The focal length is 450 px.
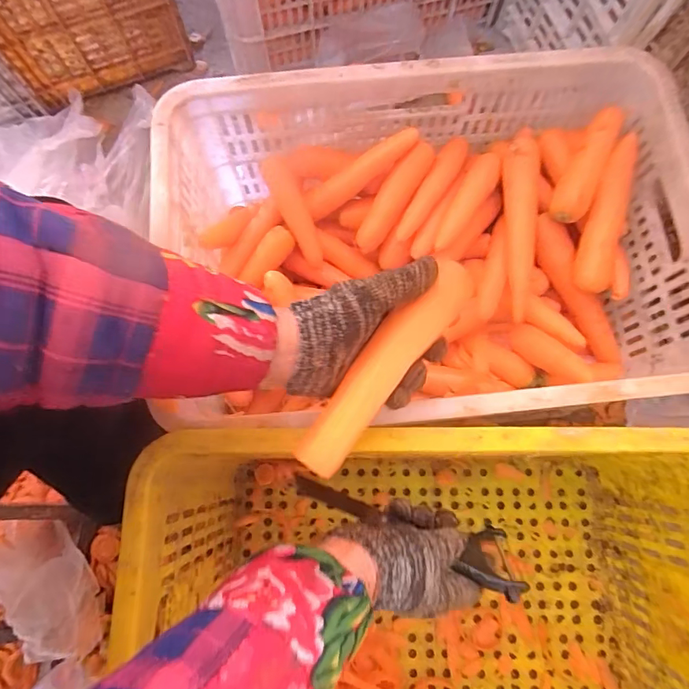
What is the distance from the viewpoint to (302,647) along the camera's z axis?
0.823 feet

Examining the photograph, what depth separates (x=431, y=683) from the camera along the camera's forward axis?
0.56m

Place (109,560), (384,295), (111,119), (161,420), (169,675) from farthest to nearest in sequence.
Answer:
(111,119) → (109,560) → (161,420) → (384,295) → (169,675)

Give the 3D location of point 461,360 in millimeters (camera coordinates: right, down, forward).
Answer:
(145, 20, 561)

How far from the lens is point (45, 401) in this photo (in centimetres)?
24.6

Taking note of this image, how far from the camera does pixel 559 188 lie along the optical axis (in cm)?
51.3

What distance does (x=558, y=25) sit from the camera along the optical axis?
691 mm

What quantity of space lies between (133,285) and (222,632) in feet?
0.64

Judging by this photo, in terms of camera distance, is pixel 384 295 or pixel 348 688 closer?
pixel 384 295

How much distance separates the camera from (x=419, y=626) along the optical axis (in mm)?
587

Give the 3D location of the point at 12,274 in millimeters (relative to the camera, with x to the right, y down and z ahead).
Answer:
(-153, -32, 208)

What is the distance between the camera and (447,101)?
0.51 m

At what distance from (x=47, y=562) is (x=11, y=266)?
53.1 centimetres

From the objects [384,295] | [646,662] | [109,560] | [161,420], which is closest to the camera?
[384,295]

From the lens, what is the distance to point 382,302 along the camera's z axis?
0.972 feet

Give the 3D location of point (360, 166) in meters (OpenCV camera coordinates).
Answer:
(0.018, -0.204, 0.518)

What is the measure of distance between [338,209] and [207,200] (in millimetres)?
164

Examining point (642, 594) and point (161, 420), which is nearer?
point (161, 420)

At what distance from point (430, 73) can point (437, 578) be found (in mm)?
476

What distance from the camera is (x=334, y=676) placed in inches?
10.13

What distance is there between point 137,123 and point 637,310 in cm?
78.8

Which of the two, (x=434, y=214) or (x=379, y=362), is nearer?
(x=379, y=362)

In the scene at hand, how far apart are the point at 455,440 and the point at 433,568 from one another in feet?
0.31
